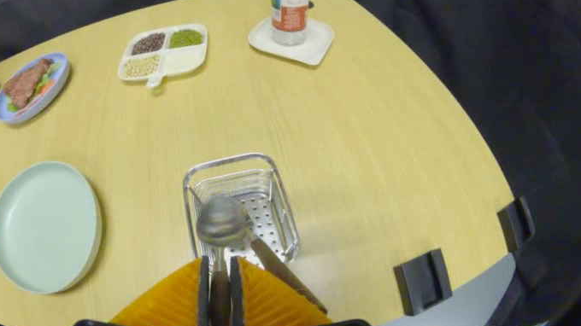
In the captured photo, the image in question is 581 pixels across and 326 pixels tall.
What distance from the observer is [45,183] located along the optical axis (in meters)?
0.269

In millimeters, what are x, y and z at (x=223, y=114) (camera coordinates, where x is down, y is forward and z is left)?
(-75, 362, 90)

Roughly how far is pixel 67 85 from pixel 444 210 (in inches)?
26.48

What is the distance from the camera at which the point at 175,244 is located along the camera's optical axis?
0.265 meters

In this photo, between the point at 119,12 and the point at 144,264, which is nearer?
the point at 144,264

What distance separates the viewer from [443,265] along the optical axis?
242mm

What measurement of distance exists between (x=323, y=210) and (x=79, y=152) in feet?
1.138

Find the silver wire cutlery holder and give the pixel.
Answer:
[246,197]

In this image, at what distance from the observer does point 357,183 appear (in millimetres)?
317

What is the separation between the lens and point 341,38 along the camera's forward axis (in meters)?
0.465

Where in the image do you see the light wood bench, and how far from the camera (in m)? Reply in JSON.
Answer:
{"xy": [358, 134], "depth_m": 0.356}

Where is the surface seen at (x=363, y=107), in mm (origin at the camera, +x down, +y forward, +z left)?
(-89, 381, -108)

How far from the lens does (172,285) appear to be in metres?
0.102

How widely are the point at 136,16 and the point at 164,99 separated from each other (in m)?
0.389

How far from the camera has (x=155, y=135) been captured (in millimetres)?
339

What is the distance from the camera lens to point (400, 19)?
33.04 inches

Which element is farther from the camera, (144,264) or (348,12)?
(348,12)

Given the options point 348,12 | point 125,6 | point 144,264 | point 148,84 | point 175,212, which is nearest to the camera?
point 144,264

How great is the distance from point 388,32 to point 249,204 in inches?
19.02
